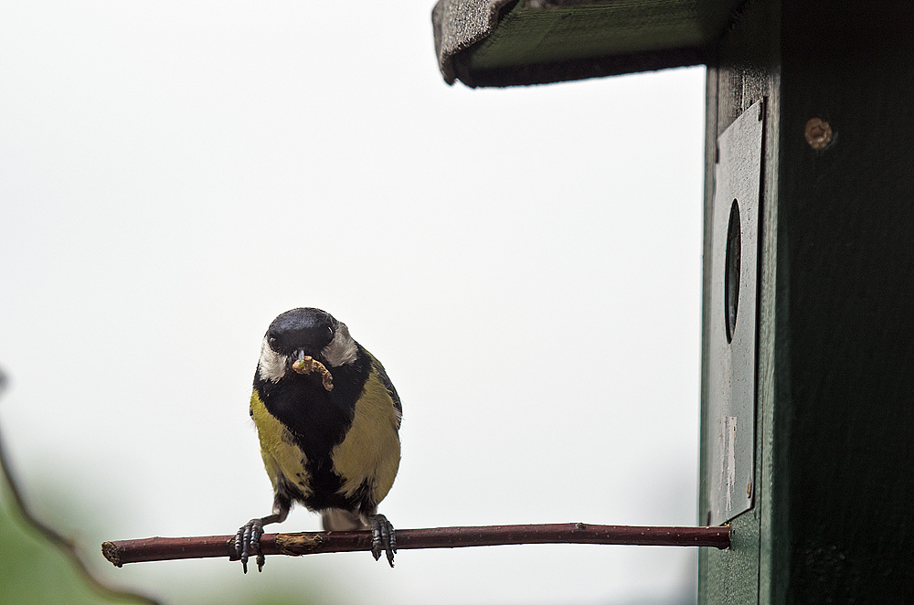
Give me the direct distance from the great tit bird seen at 324,429 to the thin brown branch seen at 421,541. I need it in meters. Answer in a sentence.
The vector from the great tit bird seen at 324,429 to the thin brown branch seen at 421,541 has a length of 0.063 m.
What's the actual width across the great tit bird seen at 324,429? I need it in meters. Answer in a sentence.
Edge to edge, the great tit bird seen at 324,429 spans 0.043 m.
Can you estimate how long the thin brown branch seen at 421,541 is? I need it in meters. Answer in a sentence.
End to end, the thin brown branch seen at 421,541 spans about 0.161 m.
